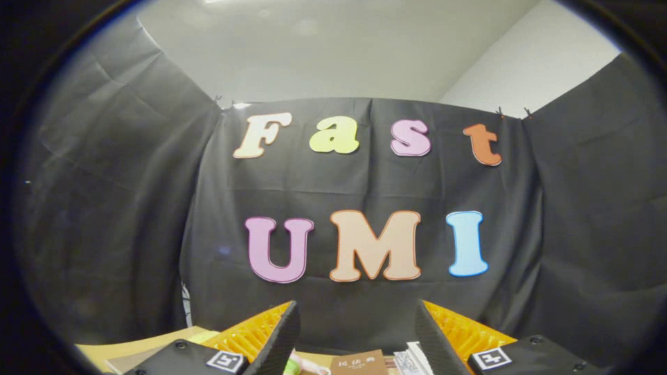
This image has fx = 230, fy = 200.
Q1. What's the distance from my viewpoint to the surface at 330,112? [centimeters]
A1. 121.4

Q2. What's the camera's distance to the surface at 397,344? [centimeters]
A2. 68.1

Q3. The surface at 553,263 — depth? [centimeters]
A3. 58.4

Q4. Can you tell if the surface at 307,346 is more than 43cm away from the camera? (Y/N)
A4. Y

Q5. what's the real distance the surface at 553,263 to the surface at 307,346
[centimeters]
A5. 118.9

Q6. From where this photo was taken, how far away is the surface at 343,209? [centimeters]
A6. 96.0

